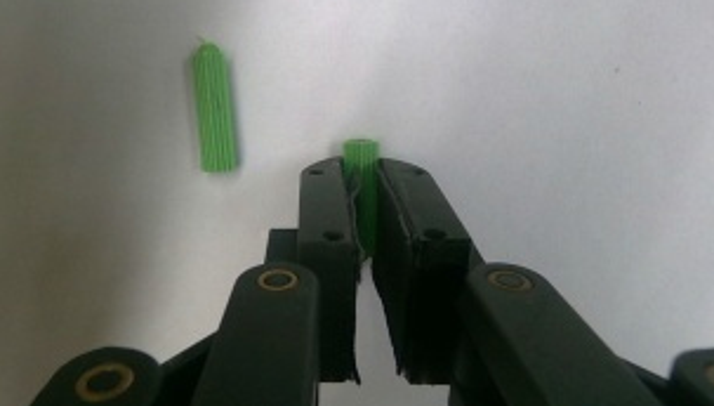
> Along the viewing direction, how far away is the green ribbed plug located at (359, 156)?
10.8 cm
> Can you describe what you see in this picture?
My gripper is holding a ribbed green piece between its fingers, and a similar piece lies to the left on a plain pale surface.
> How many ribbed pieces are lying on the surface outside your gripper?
There is one ribbed piece outside my gripper.
> Pixel (335, 142) is how far from the camera?
10.9 cm
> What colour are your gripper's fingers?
Black
> More than 15 cm between the camera and pixel (533, 244)?
no
